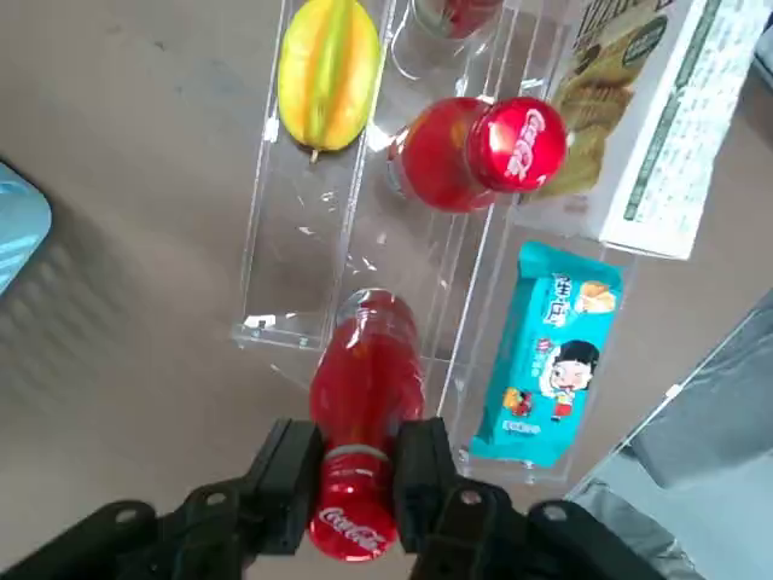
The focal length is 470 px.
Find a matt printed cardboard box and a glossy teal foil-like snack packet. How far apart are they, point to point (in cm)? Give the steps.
Matt printed cardboard box: at (658, 120), depth ~ 15.2 cm
Glossy teal foil-like snack packet: at (539, 366), depth ~ 23.7 cm
Gap in the image plane ~ 9.5 cm
Depth gap = 23.7 - 15.2 = 8.5 cm
Distance = sqrt(gap in the image plane**2 + depth gap**2) = sqrt(9.5**2 + 8.5**2) = 12.7 cm
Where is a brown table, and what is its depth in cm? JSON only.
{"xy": [109, 183], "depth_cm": 36.9}
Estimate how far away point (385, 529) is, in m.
0.118
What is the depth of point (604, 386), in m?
0.456
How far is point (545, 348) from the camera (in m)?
0.235
